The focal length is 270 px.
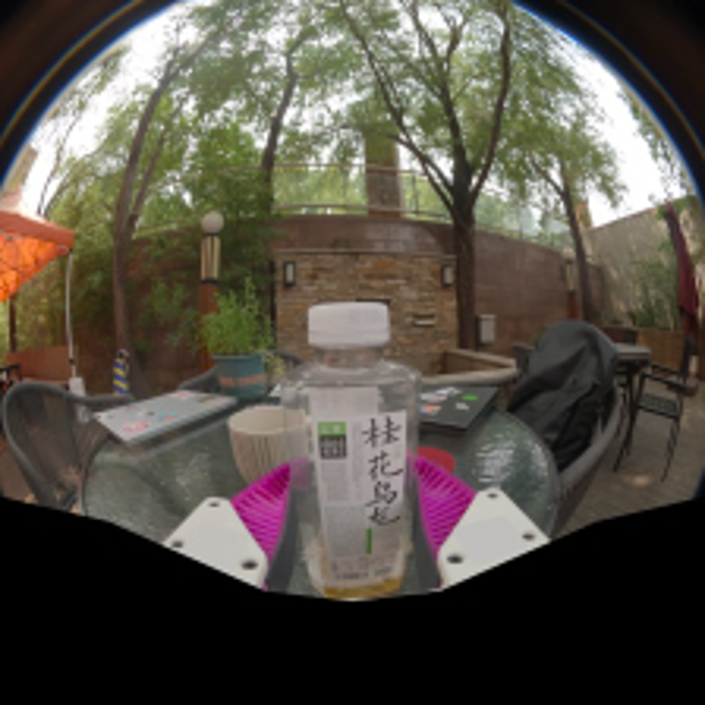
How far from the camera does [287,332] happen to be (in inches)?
135.13

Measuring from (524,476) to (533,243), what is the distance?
5442 millimetres

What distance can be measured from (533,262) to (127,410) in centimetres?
561.9

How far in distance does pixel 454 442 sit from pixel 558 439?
282 mm

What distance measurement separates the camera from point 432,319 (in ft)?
12.404

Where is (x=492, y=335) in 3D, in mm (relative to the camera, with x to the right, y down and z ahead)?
(2227, -251, 4032)

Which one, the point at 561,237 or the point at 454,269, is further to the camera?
the point at 561,237

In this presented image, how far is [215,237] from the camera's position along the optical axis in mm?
2328

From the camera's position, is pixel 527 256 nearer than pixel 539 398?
No

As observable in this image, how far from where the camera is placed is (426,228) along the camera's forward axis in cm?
372.1

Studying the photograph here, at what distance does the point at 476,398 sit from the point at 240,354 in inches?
21.86

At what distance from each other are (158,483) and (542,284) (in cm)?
570.9

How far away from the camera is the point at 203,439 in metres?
0.392

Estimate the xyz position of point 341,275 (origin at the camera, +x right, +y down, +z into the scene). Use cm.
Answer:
(-16.3, -97.6, 347.3)

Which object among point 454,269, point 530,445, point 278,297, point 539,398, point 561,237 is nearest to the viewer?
point 530,445

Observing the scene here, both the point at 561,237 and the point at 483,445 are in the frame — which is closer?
the point at 483,445

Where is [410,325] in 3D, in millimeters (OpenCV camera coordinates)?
(779, -345, 3727)

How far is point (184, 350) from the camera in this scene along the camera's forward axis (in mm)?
2750

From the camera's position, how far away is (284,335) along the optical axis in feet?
11.255

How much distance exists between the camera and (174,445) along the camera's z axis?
35.2 cm

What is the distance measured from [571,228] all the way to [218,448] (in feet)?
22.150

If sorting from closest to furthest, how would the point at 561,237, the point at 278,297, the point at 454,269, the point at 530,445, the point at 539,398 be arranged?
1. the point at 530,445
2. the point at 539,398
3. the point at 278,297
4. the point at 454,269
5. the point at 561,237

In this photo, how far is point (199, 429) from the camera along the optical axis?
16.93 inches
